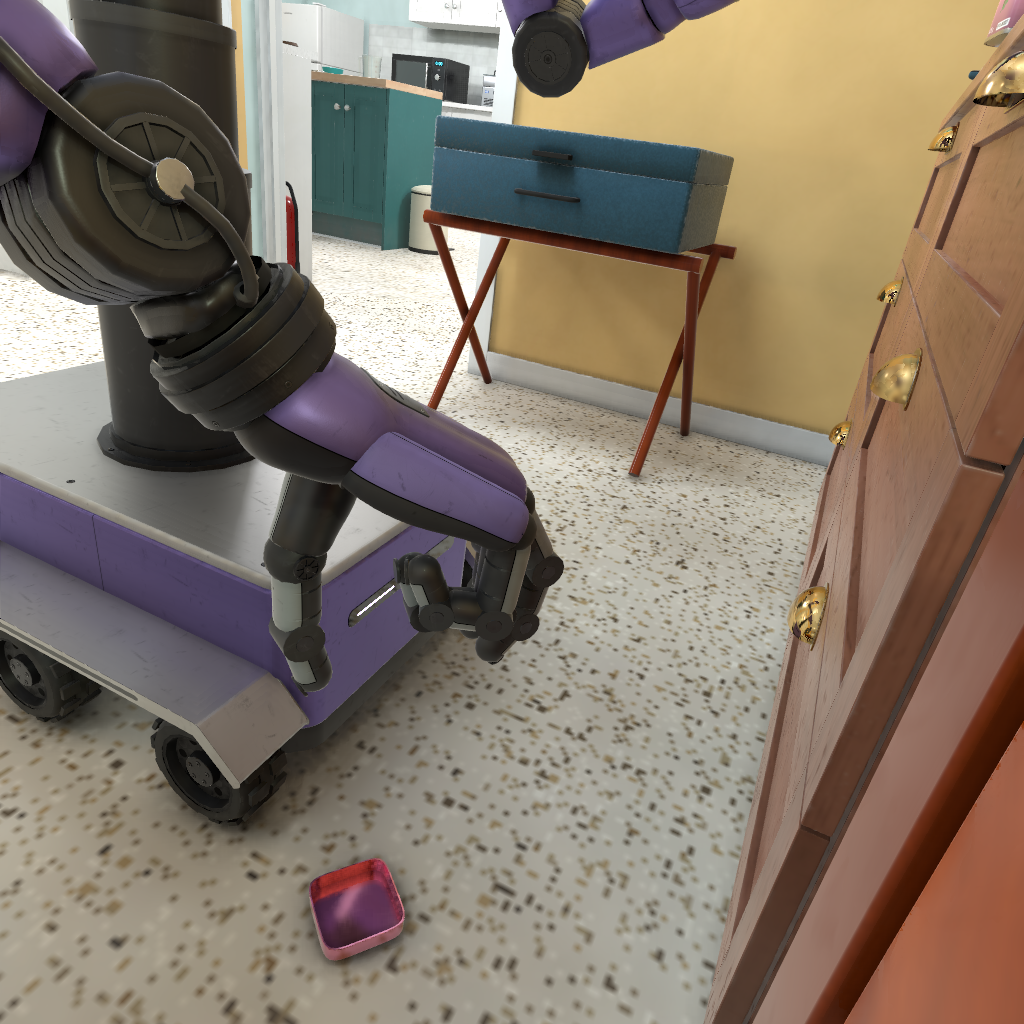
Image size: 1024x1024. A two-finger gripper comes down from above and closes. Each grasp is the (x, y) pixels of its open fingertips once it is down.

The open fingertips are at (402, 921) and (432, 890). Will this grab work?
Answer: No

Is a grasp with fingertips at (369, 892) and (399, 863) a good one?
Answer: Yes

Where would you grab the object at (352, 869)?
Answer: [[304, 895], [398, 883]]

